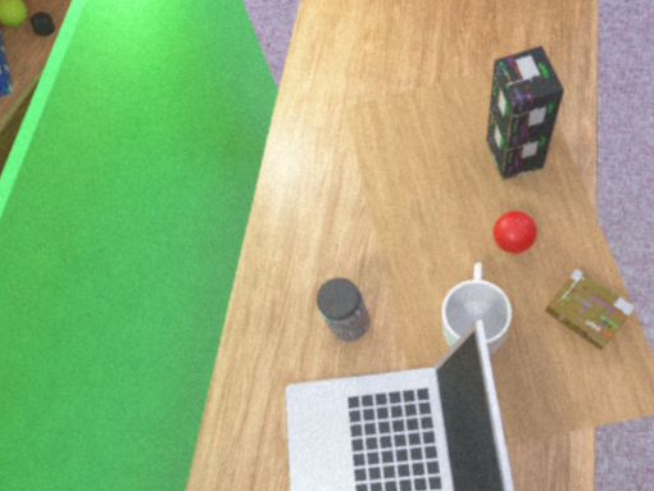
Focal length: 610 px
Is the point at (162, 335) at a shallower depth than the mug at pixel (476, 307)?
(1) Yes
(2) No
(2) No
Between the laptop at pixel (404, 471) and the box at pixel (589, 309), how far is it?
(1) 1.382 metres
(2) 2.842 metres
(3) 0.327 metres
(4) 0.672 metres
(3) 0.327 metres
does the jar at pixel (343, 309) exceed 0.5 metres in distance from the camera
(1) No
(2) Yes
(2) Yes
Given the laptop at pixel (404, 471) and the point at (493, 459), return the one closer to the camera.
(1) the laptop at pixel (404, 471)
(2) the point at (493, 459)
(2) the point at (493, 459)
